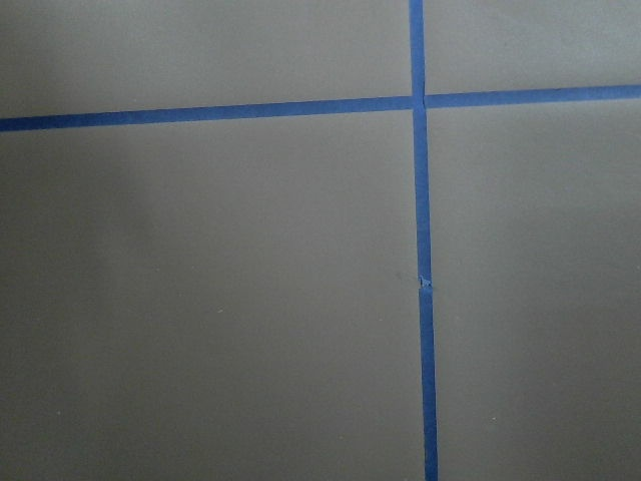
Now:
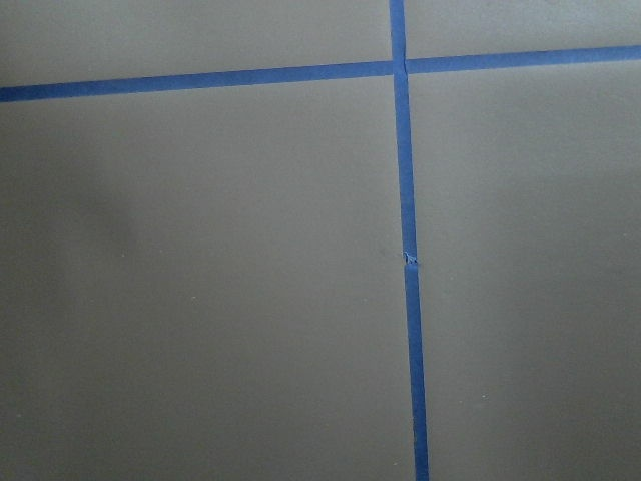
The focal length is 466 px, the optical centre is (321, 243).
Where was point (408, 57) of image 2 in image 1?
[427, 93]
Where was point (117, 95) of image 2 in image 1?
[159, 124]
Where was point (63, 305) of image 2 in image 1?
[102, 313]
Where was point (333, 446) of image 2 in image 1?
[345, 459]
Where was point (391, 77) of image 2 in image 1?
[410, 111]
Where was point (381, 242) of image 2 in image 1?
[397, 265]
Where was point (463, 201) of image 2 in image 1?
[477, 229]
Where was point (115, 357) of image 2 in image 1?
[146, 364]
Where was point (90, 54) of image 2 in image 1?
[136, 87]
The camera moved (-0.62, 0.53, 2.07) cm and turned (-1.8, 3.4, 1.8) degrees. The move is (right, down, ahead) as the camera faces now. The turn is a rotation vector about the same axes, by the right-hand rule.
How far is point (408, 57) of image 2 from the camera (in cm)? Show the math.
Same point in image 1: (427, 93)
Lens distortion: small
With the camera's turn undone = (427, 93) rotated by (1.8, -3.4, -1.8) degrees = (394, 76)
Disparity in y = 76 − 57 = 19 px
Pixels from centre = 76 − 243 = -167 px
Depth = (focal length × move down − pixels from centre × move ahead) / disparity = (466 × 0.53 − (-167) × 2.07) / 19 = (246.98 − (-345.69)) / 19 = 592.67 / 19 = 31.2 cm
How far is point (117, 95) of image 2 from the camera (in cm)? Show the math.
Same point in image 1: (159, 124)
Lens distortion: small
With the camera's turn undone = (159, 124) rotated by (1.8, -3.4, -1.8) degrees = (122, 111)
Disparity in y = 111 − 95 = 16 px
Pixels from centre = 111 − 243 = -132 px
Depth = (focal length × move down − pixels from centre × move ahead) / disparity = (466 × 0.53 − (-132) × 2.07) / 16 = (246.98 − (-273.24)) / 16 = 520.22 / 16 = 32.5 cm
